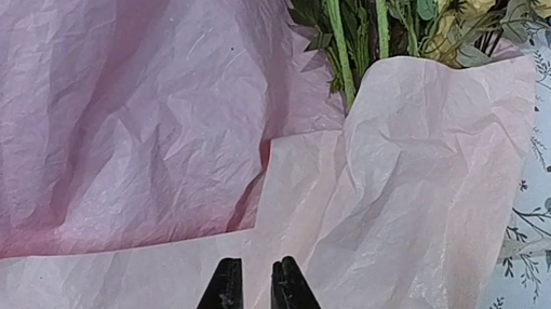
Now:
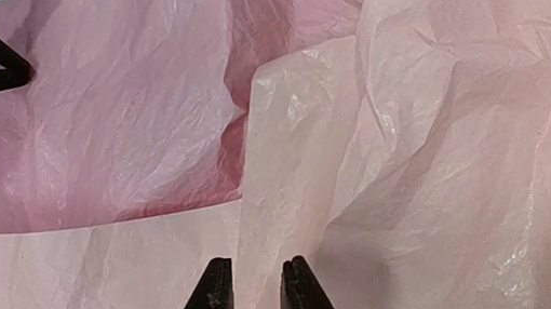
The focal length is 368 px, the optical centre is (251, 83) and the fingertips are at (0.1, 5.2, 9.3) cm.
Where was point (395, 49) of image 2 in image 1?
[366, 140]
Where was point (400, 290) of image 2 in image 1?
[358, 292]
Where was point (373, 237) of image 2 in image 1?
[343, 253]
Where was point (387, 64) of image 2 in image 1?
[360, 148]
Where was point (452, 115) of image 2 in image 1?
[395, 182]
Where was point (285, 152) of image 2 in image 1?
[286, 200]
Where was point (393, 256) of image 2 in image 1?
[354, 268]
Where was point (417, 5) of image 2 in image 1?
[382, 115]
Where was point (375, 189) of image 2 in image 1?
[348, 222]
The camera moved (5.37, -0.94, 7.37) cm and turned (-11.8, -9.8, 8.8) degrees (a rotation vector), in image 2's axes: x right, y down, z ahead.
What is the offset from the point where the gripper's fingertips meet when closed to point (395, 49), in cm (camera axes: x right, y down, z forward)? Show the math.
Same point in image 1: (366, 140)
Lens distortion: small
With the camera's turn undone = (366, 140) rotated by (11.8, 9.8, -8.8) degrees = (441, 41)
Shift in x = 441 − 395 = 46 px
Pixels from centre = 441 − 251 = 190 px
Depth = (focal length × move right − pixels from centre × move ahead) / shift = (368 × 5.37 − 190 × 7.37) / 46 = (1976.16 − 1400.3) / 46 = 575.86 / 46 = 12.5 cm
Right of the camera ≈ 5.2 cm
Down from the camera ≈ -1.2 cm
From the fingertips = (right, down, depth) − fingertips = (5.2, -1.2, 12.5) − (0.1, 5.2, 9.3) = (5.1, -6.4, 3.2) cm
Between the fingers? no
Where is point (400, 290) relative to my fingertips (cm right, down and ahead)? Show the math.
Same point in image 1: (358, 292)
Lens distortion: large, but it mostly cancels out here
With the camera's turn undone = (358, 292) rotated by (11.8, 9.8, -8.8) degrees = (443, 189)
Shift in y = 189 − 290 = -101 px
Pixels from centre = 189 − 83 = 106 px
Depth = (focal length × move down − pixels from centre × move ahead) / shift = (368 × (-0.94) − 106 × 7.37) / (-101) = (-345.92 − 781.22) / (-101) = -1127.14 / (-101) = 11.2 cm
Right of the camera ≈ 5.4 cm
Down from the camera ≈ 7.5 cm
From the fingertips = (right, down, depth) − fingertips = (5.4, 7.5, 11.2) − (0.1, 5.2, 9.3) = (5.3, 2.3, 1.9) cm
Between the fingers? no
